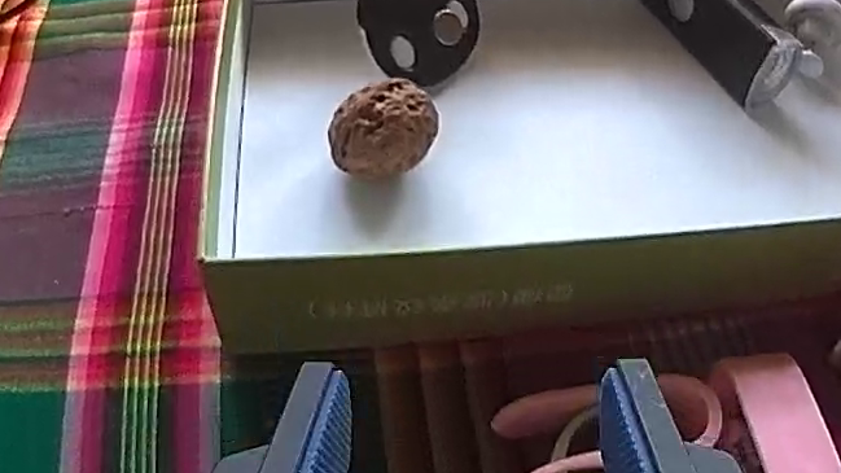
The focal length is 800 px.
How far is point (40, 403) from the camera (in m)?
0.168
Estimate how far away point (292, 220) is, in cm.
20.9
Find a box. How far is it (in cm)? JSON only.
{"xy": [603, 292], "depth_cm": 18.2}
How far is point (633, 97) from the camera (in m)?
0.257
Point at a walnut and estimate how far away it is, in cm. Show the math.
Position in the image: (385, 130)
Endpoints: (331, 156), (435, 104)
Size in the image = √((435 - 331)² + (156 - 104)²) = 116 px
Physical size ≈ 3.1 cm
Depth = focal length × physical size / size in the image = 800 × 3.1 / 116 = 21.4 cm
